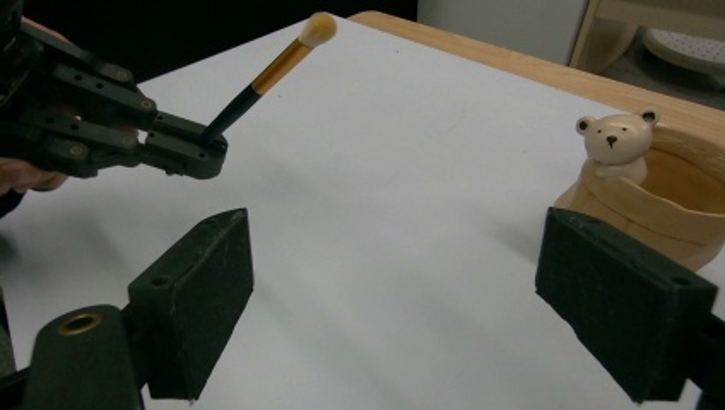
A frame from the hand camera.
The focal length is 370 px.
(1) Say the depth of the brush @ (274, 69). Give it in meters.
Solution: 0.154
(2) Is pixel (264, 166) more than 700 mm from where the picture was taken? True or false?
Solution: False.
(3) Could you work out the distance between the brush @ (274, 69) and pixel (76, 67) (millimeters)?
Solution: 125
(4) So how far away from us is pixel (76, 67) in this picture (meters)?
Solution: 0.197
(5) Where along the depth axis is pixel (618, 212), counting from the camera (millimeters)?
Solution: 192
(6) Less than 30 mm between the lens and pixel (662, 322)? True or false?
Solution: False.
